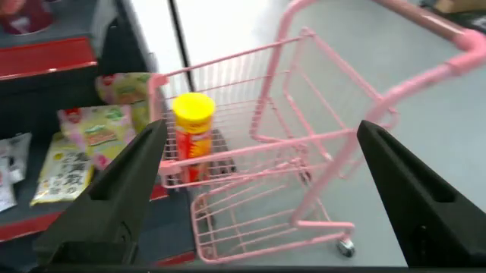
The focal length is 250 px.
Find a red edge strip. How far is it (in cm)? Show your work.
Position in the image: (29, 60)
Edge pixels: (44, 43), (48, 72)
Size in the image = sqrt((48 - 44)^2 + (72 - 43)^2) = 29 px
Physical size: about 4.1 cm
Distance from the camera = focal length * physical size / size in the image = 250 * 4.1 / 29 = 35.3 cm
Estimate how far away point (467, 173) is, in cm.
133.2
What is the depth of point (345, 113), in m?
1.642
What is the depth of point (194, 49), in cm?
219.8
